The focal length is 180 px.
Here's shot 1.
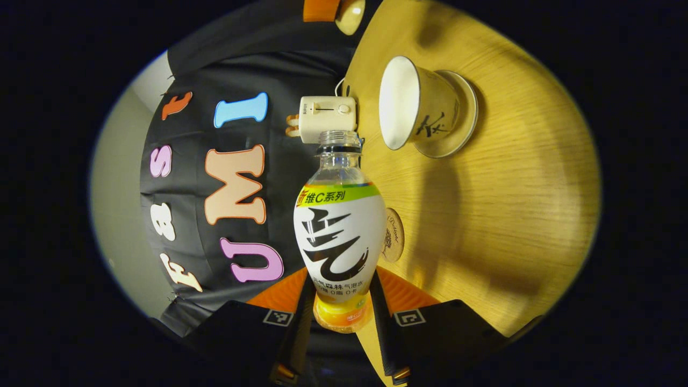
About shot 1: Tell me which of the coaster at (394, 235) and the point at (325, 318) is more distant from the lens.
My answer is the coaster at (394, 235).
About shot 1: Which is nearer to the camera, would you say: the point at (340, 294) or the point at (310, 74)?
The point at (340, 294) is the nearer one.
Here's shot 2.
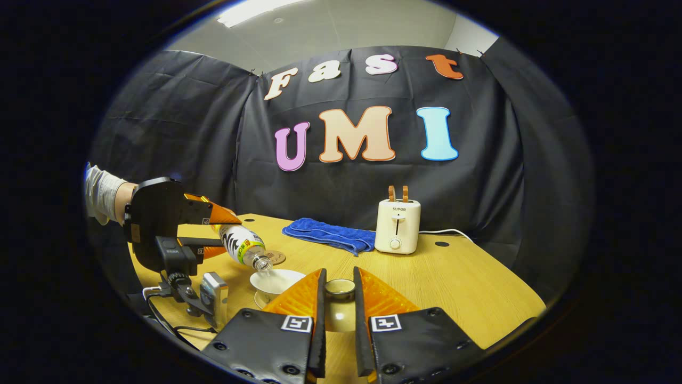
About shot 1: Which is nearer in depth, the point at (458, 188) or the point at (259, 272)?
The point at (458, 188) is closer.
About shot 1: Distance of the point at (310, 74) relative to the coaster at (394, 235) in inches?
34.6 inches or so.
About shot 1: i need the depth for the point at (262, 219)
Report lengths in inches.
That's 25.5 inches.
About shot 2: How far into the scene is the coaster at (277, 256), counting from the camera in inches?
Close to 15.9 inches.
